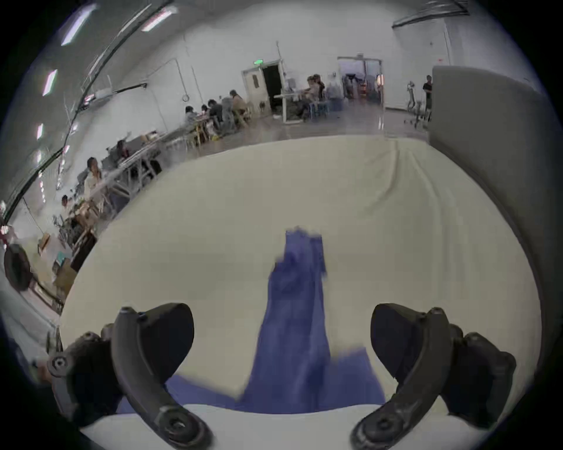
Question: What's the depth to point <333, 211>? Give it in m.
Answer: That's 0.380 m.

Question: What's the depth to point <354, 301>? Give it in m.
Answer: That's 0.225 m.

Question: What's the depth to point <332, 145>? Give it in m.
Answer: That's 0.711 m.

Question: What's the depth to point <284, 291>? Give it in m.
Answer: That's 0.267 m.

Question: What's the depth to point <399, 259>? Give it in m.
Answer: That's 0.250 m.

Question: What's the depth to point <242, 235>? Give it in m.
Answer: That's 0.388 m.

